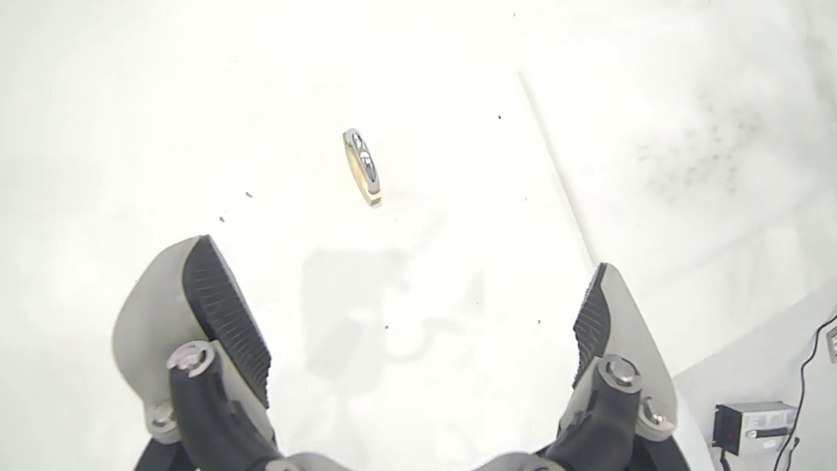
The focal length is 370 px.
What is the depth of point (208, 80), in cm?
23.7
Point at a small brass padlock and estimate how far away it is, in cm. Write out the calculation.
Location: (361, 168)
Endpoints: (349, 129), (375, 204)
Size in the image = sqrt((375 - 349)**2 + (204 - 129)**2) = 79 px
Actual size ~ 5.1 cm
Depth = focal length * actual size / size in the image = 370 * 5.1 / 79 = 23.9 cm
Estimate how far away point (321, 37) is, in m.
0.250
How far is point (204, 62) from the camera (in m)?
0.236
